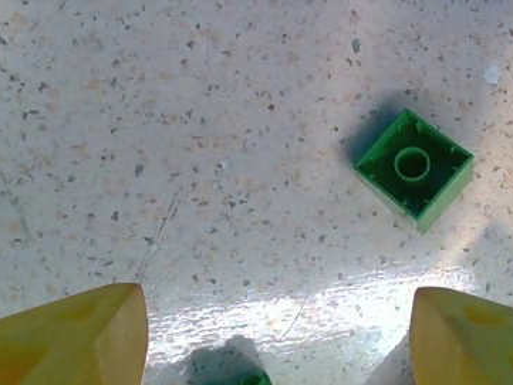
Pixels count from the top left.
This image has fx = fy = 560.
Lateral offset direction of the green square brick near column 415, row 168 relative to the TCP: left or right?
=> right
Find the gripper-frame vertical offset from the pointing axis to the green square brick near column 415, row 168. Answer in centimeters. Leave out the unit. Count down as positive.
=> 4
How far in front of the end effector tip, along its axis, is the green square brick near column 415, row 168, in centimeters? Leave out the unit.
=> 11
